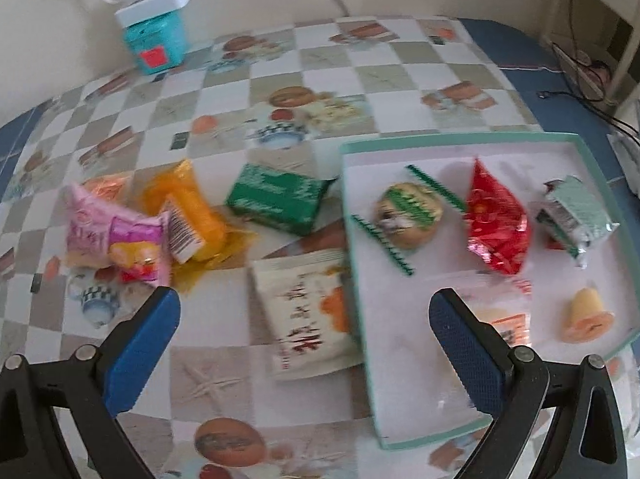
What length does the green snack box at (270,197) have? Answer: 70 mm or so.
Measured side to side, is the green snack box at (270,197) larger than 23 mm? Answer yes or no. Answer: yes
Next: the teal box at (156,40) or the green snack box at (270,197), which is closer to the camera? Answer: The green snack box is closest.
